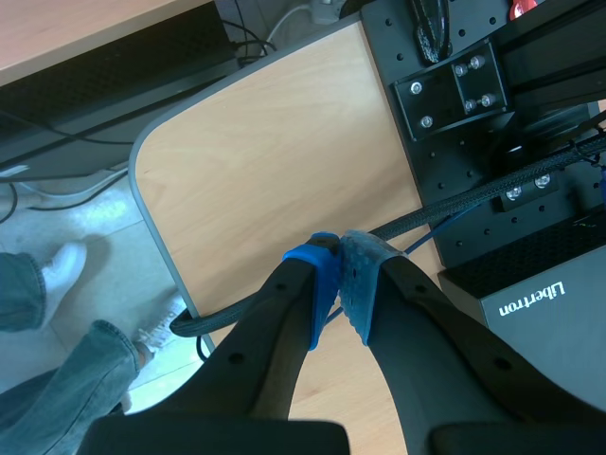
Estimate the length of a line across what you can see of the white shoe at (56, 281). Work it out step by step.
Actual size ≈ 7.3 cm
Opposite edges: (42, 272), (69, 289)
Size in the image = √((69 - 42)² + (289 - 272)²) = 32 px
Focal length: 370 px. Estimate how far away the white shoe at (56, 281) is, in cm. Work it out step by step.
Depth = focal length × actual size / size in the image = 370 × 7.3 / 32 = 84.4 cm
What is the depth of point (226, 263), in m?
0.346
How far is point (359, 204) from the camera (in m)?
0.348
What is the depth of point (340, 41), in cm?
32.2
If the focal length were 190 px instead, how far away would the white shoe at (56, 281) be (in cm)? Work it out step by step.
Depth = focal length × actual size / size in the image = 190 × 7.3 / 32 = 43.3 cm
